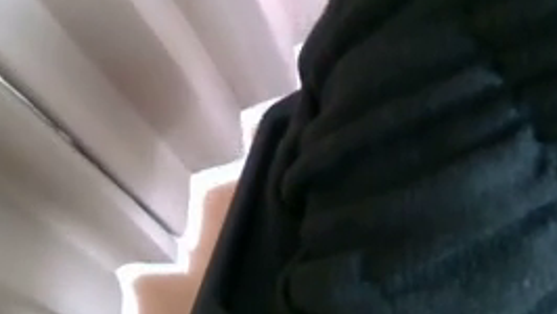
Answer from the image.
Please tell me the depth of the spot at column 185, row 225 as seen from the camera. Report lengths in m. 1.48 metres.
Please tell me the depth of the spot at column 7, row 95 as seen from the camera. Report lengths in m. 0.92 metres.
Please tell me the depth of the spot at column 51, row 143 as seen from the camera. Report lengths in m. 1.03 metres.
Please tell me the depth of the spot at column 168, row 289 as seen from the camera. Report lengths in m. 1.47 metres.
